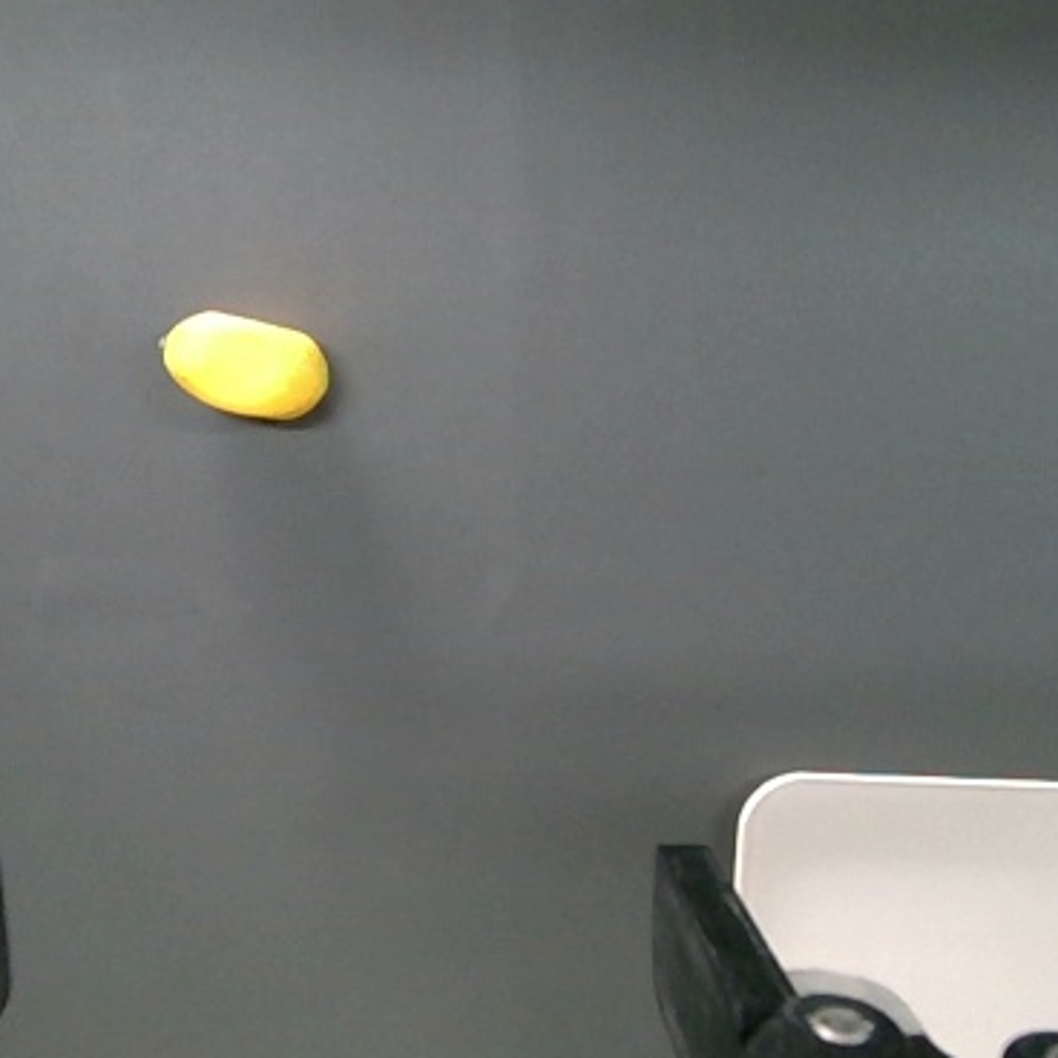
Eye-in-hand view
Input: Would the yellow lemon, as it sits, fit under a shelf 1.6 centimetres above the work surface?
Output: no
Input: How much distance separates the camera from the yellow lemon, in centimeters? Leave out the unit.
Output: 54.6
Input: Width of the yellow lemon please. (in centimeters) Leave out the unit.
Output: 4.7
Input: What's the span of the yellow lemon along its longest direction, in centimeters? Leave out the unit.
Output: 8.4
